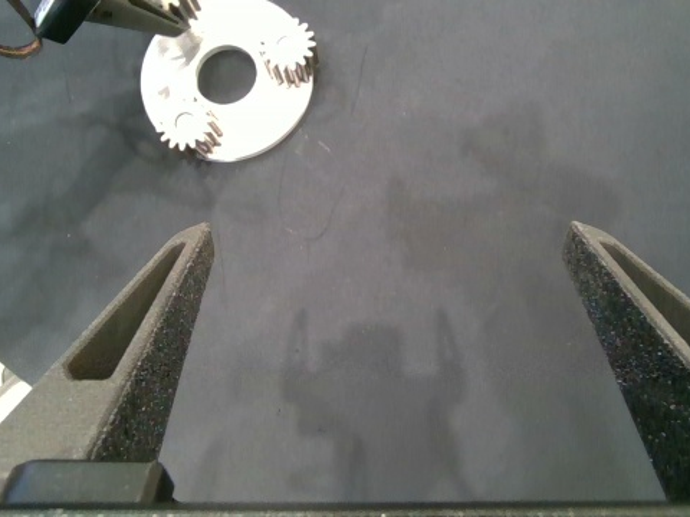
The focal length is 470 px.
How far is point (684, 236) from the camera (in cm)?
34.0
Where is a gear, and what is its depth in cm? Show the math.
Position in the image: (289, 50)
Edge pixels: (282, 28), (301, 83)
Apparent size = √((301 − 282)² + (83 − 28)²) = 58 px
Physical size ≈ 4.5 cm
Distance from the camera = focal length × physical size / apparent size = 470 × 4.5 / 58 = 36.5 cm
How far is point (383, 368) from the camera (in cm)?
34.1
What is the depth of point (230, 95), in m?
0.37
